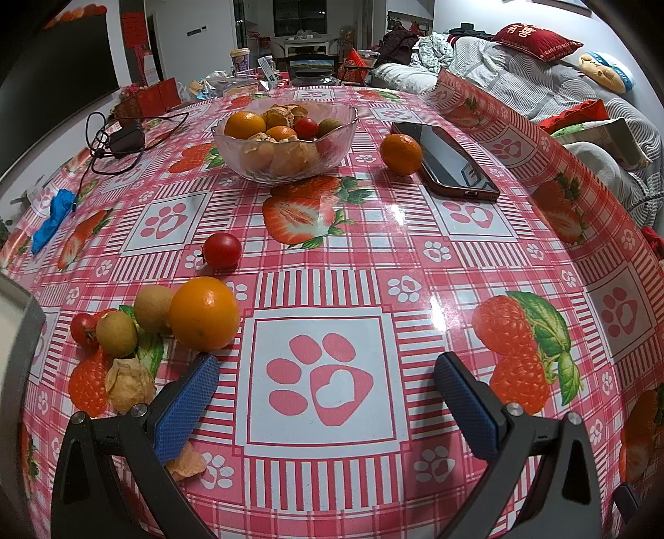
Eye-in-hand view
Prompt: Work out which of the surface at (334,283) and the surface at (337,229) is closer to the camera.
Response: The surface at (334,283).

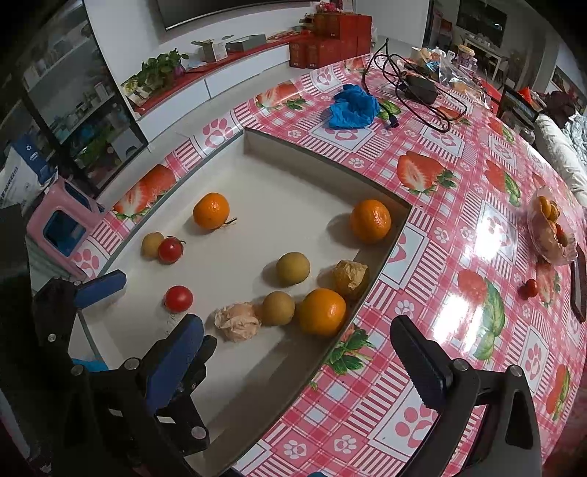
Prompt: Work out which of the surface at (152,94) and the surface at (463,327) is closer to the camera.
Response: The surface at (463,327).

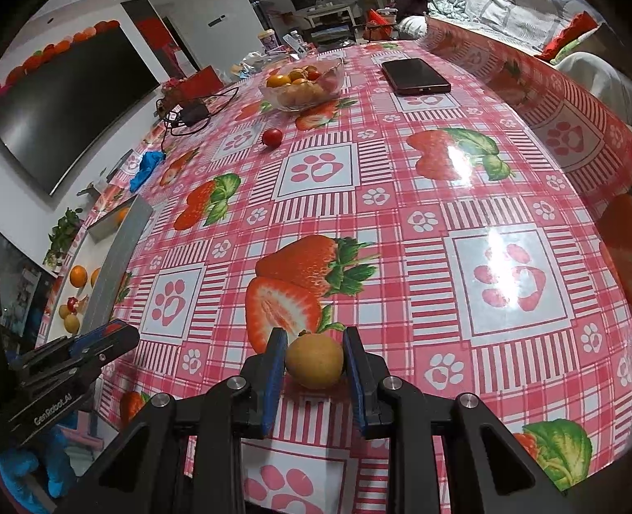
Prompt: Work out which of the surface at (472,119) and the surface at (467,256) is closer to the camera.
Response: The surface at (467,256).

